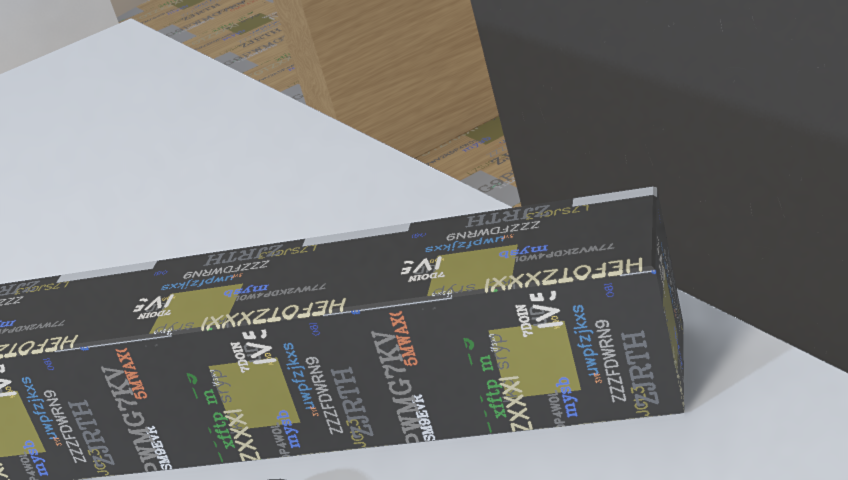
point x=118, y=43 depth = 70.5 cm.
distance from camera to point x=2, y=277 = 50.9 cm.
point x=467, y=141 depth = 248.7 cm.
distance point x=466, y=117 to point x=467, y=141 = 4.6 cm.
